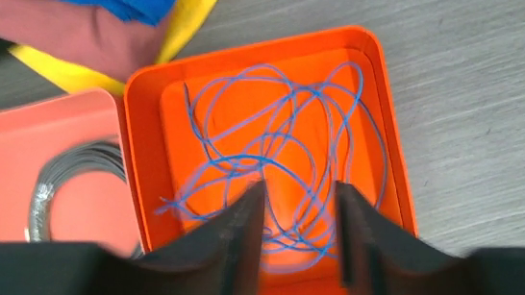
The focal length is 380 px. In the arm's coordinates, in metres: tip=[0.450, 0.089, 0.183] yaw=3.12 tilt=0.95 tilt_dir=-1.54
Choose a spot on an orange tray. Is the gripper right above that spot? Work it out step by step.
Orange tray: pixel (155, 138)
Where the gripper would land: (319, 183)
Error right in the picture ~ -0.130 m
Error up in the picture ~ 0.034 m
Picture right, in the arm's axes = (cos(yaw), sin(yaw)) = (cos(3.12), sin(3.12)) = (-1.000, 0.022)
Picture up, in the arm's axes = (-sin(yaw), cos(yaw)) = (-0.022, -1.000)
Move = error right * picture right + error up * picture up = -0.130 * (-1.000, 0.022) + 0.034 * (-0.022, -1.000) = (0.129, -0.037) m
Goal = tip + move = (0.450, 0.089) + (0.129, -0.037) = (0.579, 0.052) m
Distance to move = sqrt(0.129**2 + (-0.037)**2) = 0.134 m
Lined up (within 0.02 m)? 0.134 >= 0.02, so no
